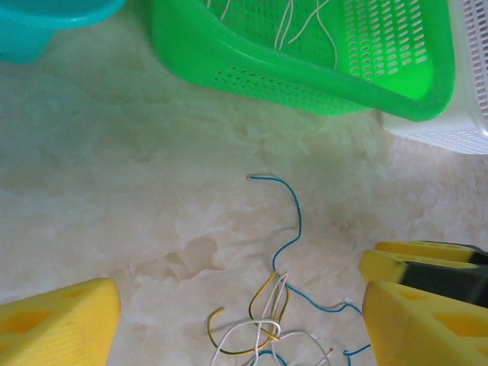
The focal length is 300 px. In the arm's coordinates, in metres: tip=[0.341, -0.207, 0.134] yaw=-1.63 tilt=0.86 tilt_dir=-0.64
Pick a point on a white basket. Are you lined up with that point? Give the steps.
White basket: pixel (460, 130)
Where the gripper would land if lowered straight down: (141, 274)
Error right in the image ≈ 0.246 m
Error up in the image ≈ 0.122 m
Image right, in the arm's axes = (cos(yaw), sin(yaw)) = (cos(-1.63), sin(-1.63)) = (-0.059, -0.998)
Image up, in the arm's axes = (-sin(yaw), cos(yaw)) = (0.998, -0.059)
Move = error right × image right + error up × image up = 0.246 × (-0.059, -0.998) + 0.122 × (0.998, -0.059) = (0.107, -0.253) m
Goal = tip + move = (0.341, -0.207) + (0.107, -0.253) = (0.448, -0.460) m
Length of the move = √(0.107² + (-0.253)²) = 0.275 m
Lined up (within 0.02 m)? 0.275 ≥ 0.02, so no
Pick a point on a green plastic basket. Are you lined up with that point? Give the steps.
Green plastic basket: pixel (395, 68)
Where the gripper would land if lowered straight down: (141, 274)
Error right in the image ≈ 0.199 m
Error up in the image ≈ 0.181 m
Image right, in the arm's axes = (cos(yaw), sin(yaw)) = (cos(-1.63), sin(-1.63)) = (-0.059, -0.998)
Image up, in the arm's axes = (-sin(yaw), cos(yaw)) = (0.998, -0.059)
Move = error right × image right + error up × image up = 0.199 × (-0.059, -0.998) + 0.181 × (0.998, -0.059) = (0.169, -0.209) m
Goal = tip + move = (0.341, -0.207) + (0.169, -0.209) = (0.510, -0.416) m
Length of the move = √(0.169² + (-0.209)²) = 0.269 m
Lined up (within 0.02 m)? 0.269 ≥ 0.02, so no
